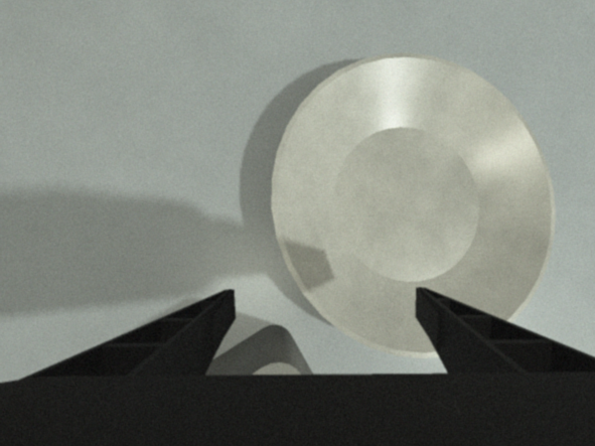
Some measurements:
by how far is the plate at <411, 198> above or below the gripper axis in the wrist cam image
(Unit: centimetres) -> Nudge it 4.1 centimetres up.
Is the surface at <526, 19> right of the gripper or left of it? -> That's right.
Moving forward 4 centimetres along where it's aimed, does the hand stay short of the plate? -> yes
